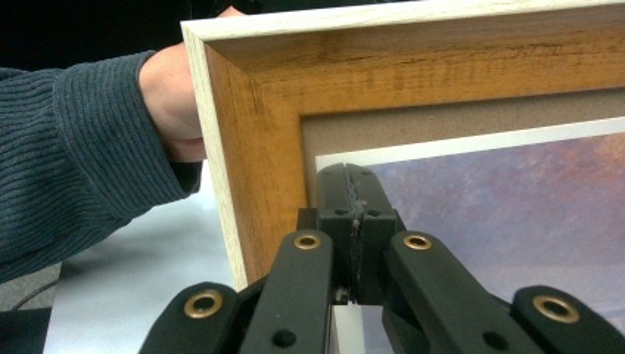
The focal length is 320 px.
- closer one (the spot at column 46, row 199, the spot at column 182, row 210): the spot at column 46, row 199
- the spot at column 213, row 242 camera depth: 276 mm
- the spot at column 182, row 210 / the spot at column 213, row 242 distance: 57 mm
